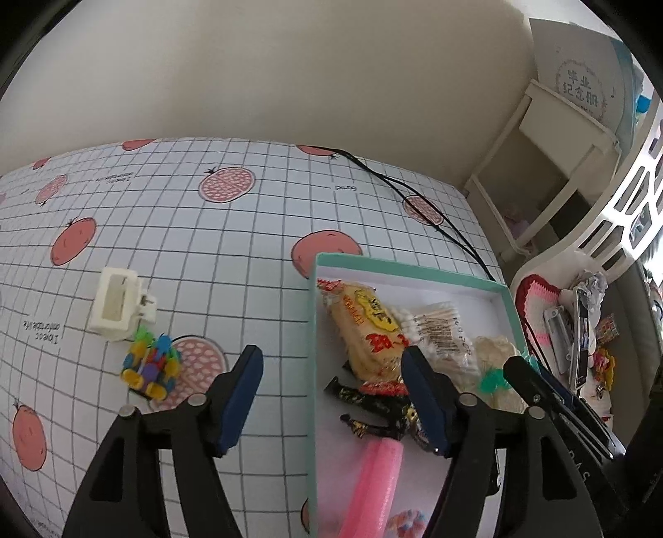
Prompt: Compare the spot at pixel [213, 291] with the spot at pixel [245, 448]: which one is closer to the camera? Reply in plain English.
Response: Of the two, the spot at pixel [213, 291] and the spot at pixel [245, 448], the one nearest the camera is the spot at pixel [245, 448].

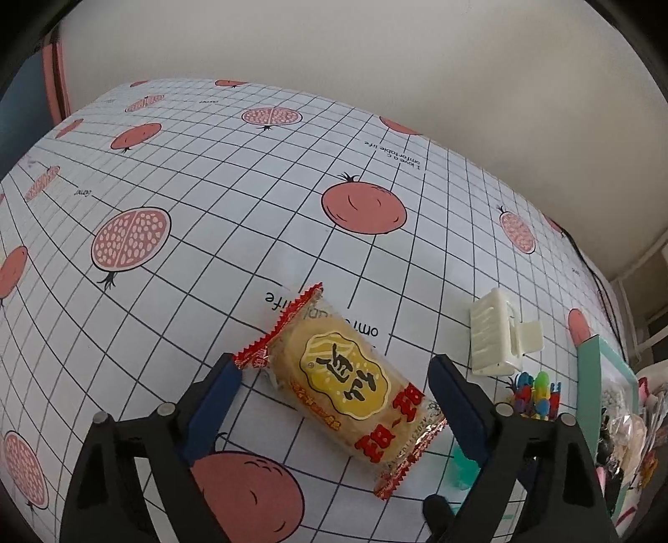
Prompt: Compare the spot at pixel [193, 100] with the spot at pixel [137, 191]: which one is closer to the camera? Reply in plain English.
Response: Of the two, the spot at pixel [193, 100] and the spot at pixel [137, 191], the one nearest the camera is the spot at pixel [137, 191].

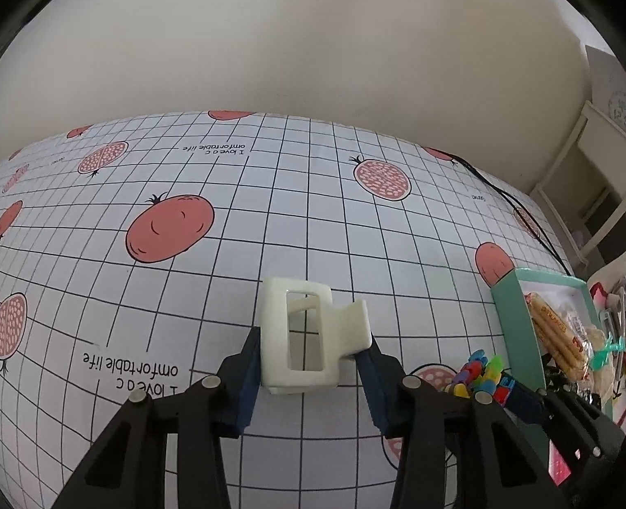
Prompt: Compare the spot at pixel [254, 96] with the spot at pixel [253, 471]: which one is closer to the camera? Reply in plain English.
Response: Of the two, the spot at pixel [254, 96] and the spot at pixel [253, 471], the one nearest the camera is the spot at pixel [253, 471].

